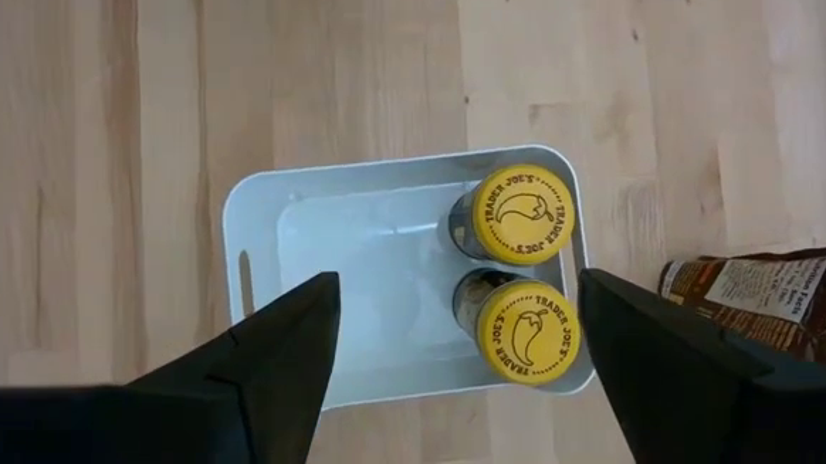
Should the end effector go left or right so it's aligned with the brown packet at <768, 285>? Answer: right
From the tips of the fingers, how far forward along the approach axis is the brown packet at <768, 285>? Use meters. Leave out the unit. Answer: 0.128
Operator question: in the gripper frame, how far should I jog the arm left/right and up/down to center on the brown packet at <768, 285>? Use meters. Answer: 0.186 right; 0.072 down
